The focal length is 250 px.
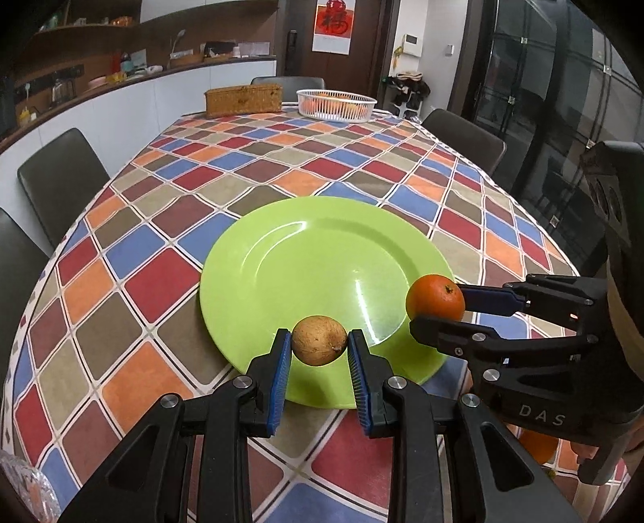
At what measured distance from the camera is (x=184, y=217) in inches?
10.45

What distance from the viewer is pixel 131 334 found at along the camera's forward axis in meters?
0.159

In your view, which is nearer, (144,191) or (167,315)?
(167,315)

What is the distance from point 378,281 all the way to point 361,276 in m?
0.016

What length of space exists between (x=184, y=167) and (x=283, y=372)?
1.371ft

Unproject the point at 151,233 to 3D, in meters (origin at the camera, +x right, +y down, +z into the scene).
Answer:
(-0.200, -0.048, 0.243)

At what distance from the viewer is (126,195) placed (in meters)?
0.302

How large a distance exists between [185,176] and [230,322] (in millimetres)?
309

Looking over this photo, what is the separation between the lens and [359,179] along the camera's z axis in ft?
1.182

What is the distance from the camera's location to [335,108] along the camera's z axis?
61.2 cm

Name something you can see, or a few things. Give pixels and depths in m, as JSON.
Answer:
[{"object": "green plate", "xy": [314, 258], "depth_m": 0.228}, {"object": "brown round fruit", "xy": [319, 340], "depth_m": 0.110}, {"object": "checkered worktop", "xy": [161, 225], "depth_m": 0.253}, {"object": "orange", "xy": [435, 297], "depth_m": 0.137}]

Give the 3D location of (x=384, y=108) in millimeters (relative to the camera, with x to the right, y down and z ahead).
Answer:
(587, -1493, 1824)

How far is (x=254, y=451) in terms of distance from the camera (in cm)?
12.0

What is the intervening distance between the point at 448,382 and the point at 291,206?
0.226 meters

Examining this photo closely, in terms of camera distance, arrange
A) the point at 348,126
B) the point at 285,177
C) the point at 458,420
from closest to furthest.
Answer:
the point at 458,420
the point at 285,177
the point at 348,126

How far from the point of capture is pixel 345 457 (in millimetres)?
122

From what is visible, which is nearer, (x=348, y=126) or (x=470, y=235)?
(x=470, y=235)

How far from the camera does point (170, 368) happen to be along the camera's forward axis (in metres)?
0.148
